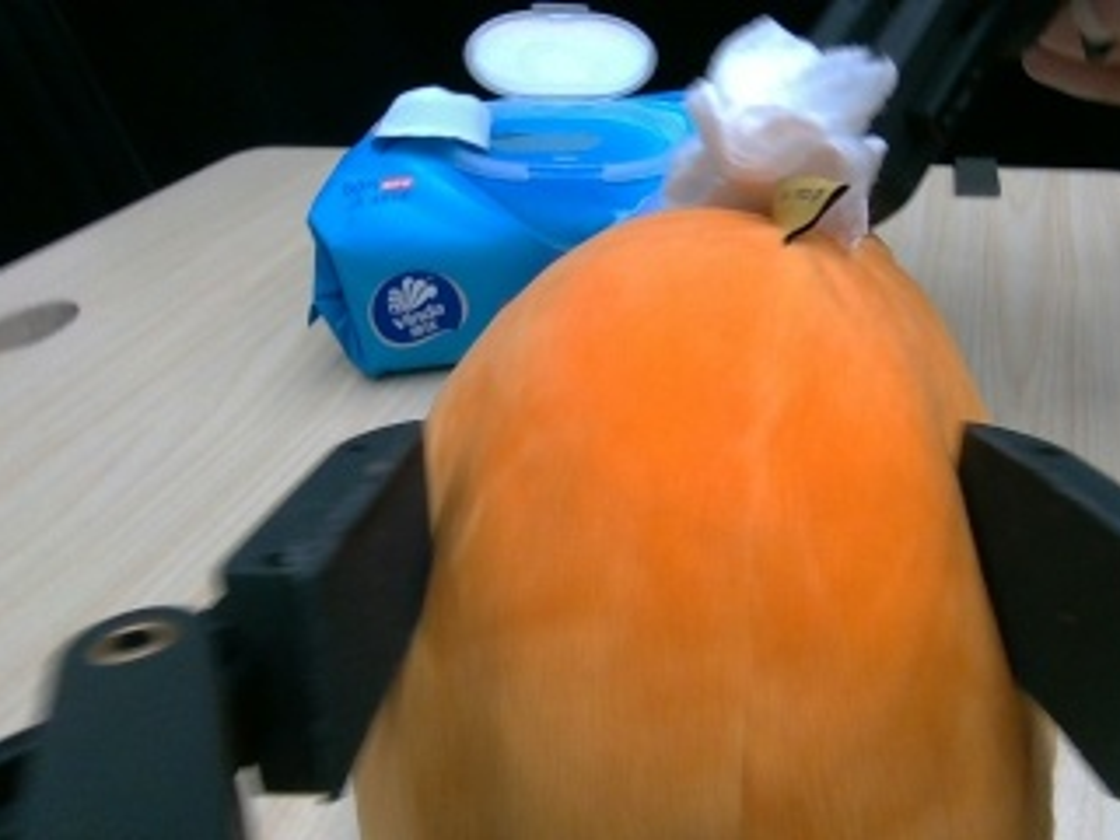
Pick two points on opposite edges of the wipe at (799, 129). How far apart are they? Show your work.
Actual span ≈ 3.3 cm
Opposite edges: (686, 105), (885, 147)
Span in the image = √((885 − 686)² + (147 − 105)²) = 203 px
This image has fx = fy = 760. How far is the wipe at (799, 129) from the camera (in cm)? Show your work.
Depth = focal length × actual span / span in the image = 760 × 3.3 / 203 = 12.4 cm
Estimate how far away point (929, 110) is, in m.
0.133
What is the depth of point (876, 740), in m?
0.074
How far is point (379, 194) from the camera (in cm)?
27.4
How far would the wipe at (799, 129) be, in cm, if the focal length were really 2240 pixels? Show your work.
Depth = focal length × actual span / span in the image = 2240 × 3.3 / 203 = 36.4 cm
